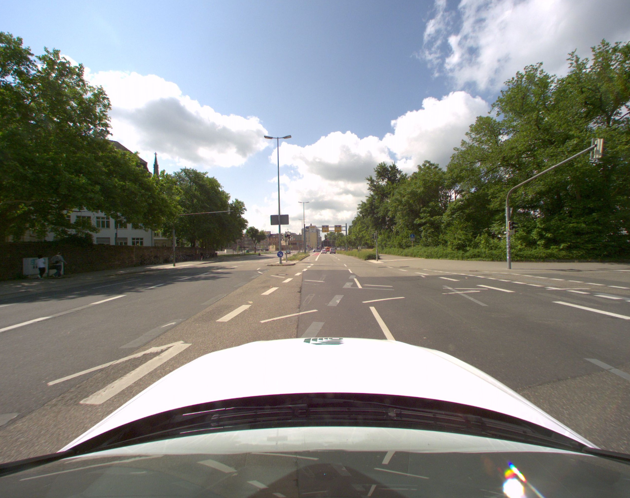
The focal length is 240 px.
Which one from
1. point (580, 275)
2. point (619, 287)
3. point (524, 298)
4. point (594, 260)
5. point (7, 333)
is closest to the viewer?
point (7, 333)

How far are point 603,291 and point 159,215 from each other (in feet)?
108

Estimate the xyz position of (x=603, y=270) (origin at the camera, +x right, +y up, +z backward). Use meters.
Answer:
(16.44, -1.20, -13.36)

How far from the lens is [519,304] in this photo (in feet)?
19.6

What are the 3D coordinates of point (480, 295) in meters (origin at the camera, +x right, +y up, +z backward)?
(4.93, -1.37, -7.06)

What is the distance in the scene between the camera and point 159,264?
104 ft

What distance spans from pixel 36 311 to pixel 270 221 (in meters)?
17.2

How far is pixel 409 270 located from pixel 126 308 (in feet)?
47.0

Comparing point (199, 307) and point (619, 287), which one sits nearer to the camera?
point (199, 307)

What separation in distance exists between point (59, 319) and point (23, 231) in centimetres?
2200

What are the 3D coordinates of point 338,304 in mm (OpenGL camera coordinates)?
(647, -1473, -6519)

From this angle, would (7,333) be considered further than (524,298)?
No

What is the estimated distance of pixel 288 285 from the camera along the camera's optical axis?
991cm

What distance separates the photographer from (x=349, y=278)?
1186cm

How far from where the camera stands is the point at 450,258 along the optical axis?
23.5 m

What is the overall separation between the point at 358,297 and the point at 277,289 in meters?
3.15

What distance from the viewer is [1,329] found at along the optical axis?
5310 millimetres

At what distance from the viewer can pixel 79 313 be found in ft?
21.6

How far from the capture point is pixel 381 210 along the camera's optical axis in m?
46.3

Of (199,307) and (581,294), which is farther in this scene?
(581,294)

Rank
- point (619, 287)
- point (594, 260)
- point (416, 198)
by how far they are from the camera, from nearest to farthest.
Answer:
point (619, 287), point (594, 260), point (416, 198)

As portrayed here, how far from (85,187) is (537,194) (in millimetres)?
35479

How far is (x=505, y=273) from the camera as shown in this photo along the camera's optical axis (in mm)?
12305
